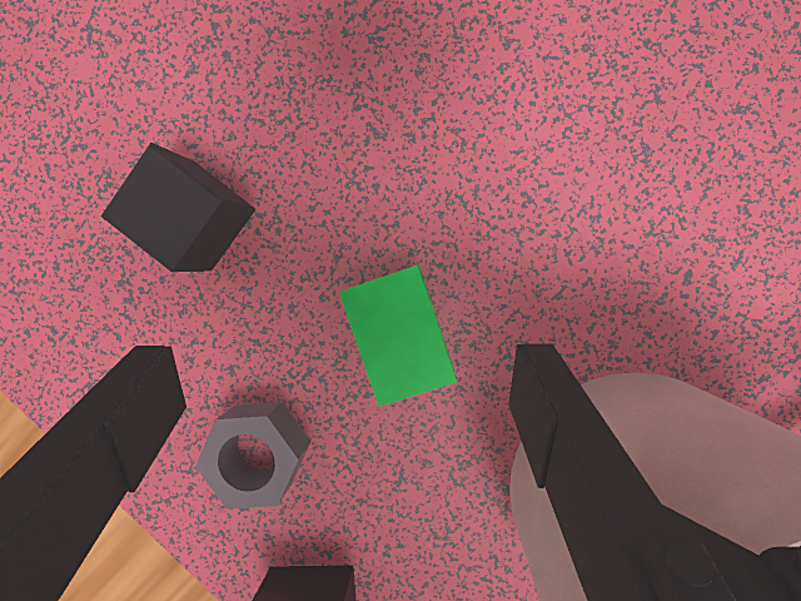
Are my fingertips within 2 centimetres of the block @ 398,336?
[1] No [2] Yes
[1] No

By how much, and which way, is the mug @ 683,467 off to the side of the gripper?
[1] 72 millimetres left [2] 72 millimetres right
[2] 72 millimetres right

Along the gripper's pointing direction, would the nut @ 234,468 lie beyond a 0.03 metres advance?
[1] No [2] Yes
[2] Yes

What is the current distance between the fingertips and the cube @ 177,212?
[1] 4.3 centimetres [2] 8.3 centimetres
[2] 8.3 centimetres

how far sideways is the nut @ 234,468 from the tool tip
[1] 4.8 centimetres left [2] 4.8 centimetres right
[1] 4.8 centimetres left

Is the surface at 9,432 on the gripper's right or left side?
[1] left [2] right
[1] left

